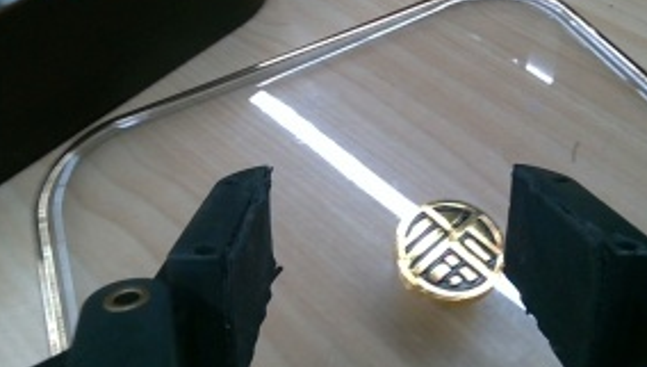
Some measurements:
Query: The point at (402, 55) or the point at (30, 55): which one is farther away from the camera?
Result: the point at (402, 55)
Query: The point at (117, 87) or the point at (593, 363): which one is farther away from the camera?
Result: the point at (117, 87)
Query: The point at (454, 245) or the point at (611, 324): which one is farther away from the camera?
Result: the point at (454, 245)
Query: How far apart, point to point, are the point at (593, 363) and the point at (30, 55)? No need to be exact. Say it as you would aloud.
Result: twenty centimetres
